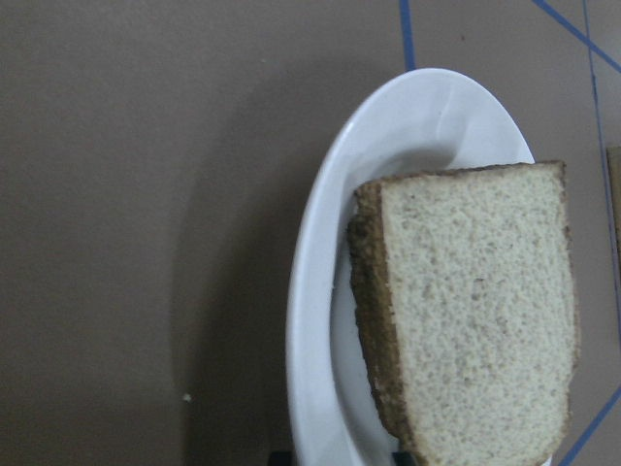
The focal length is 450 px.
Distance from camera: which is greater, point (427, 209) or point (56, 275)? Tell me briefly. My answer is point (427, 209).
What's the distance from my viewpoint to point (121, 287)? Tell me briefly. I'd estimate 5.1 in.
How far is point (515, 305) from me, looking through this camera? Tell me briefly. Somewhere near 7.0 in.
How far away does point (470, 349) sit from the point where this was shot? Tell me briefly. 6.4 in from the camera.
